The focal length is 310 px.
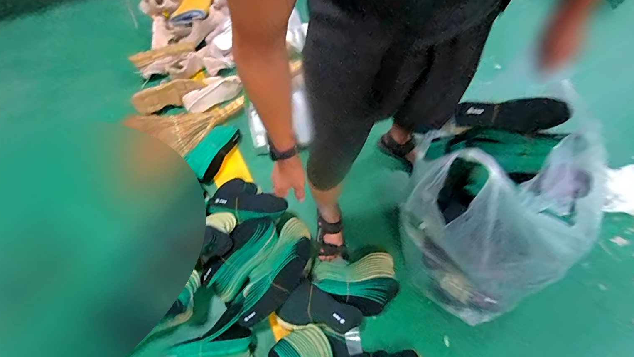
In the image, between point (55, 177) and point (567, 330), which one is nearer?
point (567, 330)

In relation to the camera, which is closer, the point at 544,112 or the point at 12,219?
the point at 544,112

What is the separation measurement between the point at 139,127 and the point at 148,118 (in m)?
0.054

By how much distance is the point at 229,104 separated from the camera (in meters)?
1.360

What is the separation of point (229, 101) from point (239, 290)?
82.4 centimetres

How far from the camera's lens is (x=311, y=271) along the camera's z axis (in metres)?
1.040

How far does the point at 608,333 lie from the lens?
1127mm

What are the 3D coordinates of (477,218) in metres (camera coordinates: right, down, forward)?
(0.309, 0.078, 0.595)

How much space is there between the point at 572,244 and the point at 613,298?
750 millimetres

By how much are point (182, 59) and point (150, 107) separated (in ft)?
0.988

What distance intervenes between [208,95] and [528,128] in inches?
47.09

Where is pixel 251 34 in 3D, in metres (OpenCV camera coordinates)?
(-0.076, -0.166, 0.355)

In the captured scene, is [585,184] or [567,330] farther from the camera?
[567,330]

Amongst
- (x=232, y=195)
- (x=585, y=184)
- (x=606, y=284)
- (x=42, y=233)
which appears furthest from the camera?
(x=42, y=233)

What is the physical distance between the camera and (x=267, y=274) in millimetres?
944

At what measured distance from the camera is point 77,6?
6.037 ft

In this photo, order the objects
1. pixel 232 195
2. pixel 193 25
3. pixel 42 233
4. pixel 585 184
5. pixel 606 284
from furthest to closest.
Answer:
pixel 42 233 > pixel 193 25 > pixel 606 284 > pixel 232 195 > pixel 585 184

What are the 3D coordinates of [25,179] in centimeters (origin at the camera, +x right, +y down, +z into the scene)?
(-155.8, 0.4, 163.5)

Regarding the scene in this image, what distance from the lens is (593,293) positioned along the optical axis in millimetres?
1203

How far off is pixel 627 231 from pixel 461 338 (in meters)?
0.812

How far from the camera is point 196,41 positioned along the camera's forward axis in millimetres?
1489

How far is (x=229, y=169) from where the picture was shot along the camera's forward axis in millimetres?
1304

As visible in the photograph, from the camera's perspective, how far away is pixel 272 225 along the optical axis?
1.049 m
